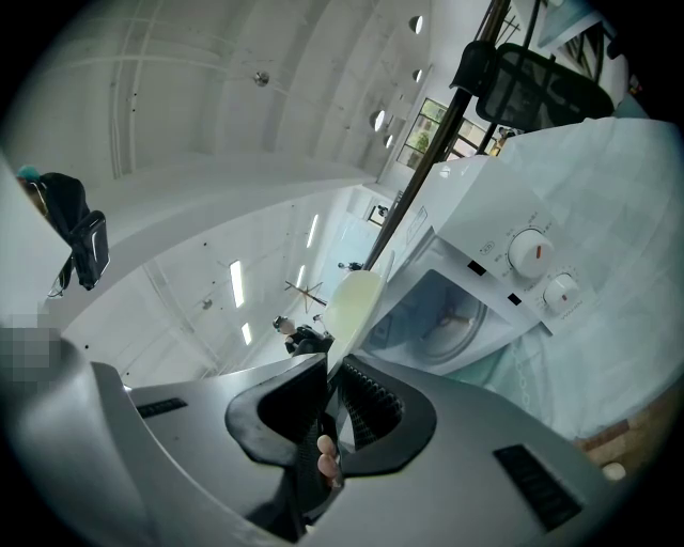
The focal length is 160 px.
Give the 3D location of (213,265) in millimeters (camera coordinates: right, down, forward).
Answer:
(-2591, -165, 2801)

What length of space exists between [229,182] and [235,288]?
7.364 feet

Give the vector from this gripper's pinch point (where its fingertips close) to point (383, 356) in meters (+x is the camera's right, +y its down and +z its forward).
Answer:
(0.120, 0.165, 0.283)

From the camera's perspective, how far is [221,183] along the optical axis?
3.811 feet

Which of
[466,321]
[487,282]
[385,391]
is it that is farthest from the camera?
[466,321]

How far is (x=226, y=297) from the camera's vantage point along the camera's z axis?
3.47 meters

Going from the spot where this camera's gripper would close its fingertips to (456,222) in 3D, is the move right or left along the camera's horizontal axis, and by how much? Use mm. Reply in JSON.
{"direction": "right", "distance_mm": 104}

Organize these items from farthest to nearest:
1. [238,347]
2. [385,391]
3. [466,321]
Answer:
[238,347] → [466,321] → [385,391]

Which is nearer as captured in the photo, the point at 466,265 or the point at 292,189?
the point at 466,265

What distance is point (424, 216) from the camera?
18.9cm

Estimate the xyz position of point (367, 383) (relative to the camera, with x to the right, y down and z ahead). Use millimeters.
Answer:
(14, 58, 75)

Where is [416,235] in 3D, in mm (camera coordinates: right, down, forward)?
(93, -47, 184)

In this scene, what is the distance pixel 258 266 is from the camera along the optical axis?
4.11 m

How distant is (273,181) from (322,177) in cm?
110.6

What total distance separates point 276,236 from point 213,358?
157.06 inches

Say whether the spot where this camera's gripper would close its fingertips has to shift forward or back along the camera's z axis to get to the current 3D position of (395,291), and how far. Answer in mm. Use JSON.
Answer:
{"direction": "forward", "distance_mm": 101}

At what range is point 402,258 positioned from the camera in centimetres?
19.6

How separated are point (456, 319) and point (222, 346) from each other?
5.57 m

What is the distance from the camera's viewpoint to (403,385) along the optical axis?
62 millimetres

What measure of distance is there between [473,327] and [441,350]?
91mm

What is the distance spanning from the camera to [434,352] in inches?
12.39

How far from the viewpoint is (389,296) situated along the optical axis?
21.7cm

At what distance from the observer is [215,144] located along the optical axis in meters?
1.56

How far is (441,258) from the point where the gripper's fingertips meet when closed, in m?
0.15

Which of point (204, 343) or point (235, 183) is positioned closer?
point (235, 183)

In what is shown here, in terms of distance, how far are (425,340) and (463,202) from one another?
1.210 ft

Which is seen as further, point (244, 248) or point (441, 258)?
point (244, 248)
